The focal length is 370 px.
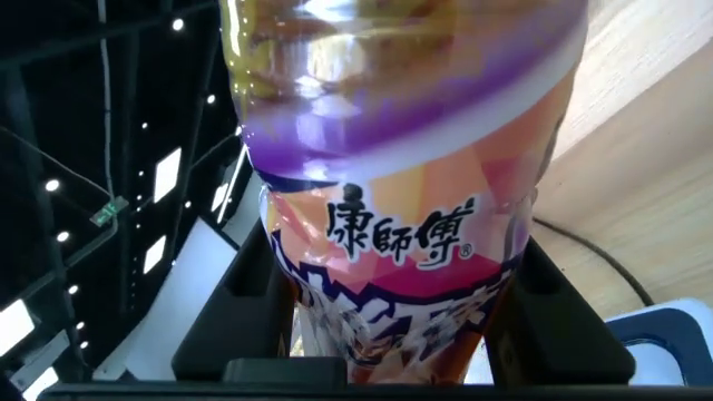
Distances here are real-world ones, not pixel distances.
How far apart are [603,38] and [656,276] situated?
20.4 cm

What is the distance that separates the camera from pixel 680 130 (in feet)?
0.919

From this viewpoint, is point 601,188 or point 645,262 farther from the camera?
point 601,188

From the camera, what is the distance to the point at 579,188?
35.5cm

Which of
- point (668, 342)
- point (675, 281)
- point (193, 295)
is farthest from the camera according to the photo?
point (193, 295)

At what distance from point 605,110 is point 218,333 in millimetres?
407

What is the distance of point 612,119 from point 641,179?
9.4 centimetres

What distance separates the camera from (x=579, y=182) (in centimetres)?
36.1

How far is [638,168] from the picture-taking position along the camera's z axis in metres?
0.298

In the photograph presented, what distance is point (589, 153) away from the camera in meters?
0.366

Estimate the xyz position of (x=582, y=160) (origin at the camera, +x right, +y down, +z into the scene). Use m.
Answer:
(0.233, -0.042, 0.374)

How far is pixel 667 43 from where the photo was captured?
11.77 inches

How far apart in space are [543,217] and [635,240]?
4.65 inches

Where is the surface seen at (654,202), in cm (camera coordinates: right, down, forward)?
(22.4, 0.0, 27.2)

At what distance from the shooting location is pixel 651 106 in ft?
1.044

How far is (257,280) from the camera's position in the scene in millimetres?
86

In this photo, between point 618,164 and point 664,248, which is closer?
point 664,248
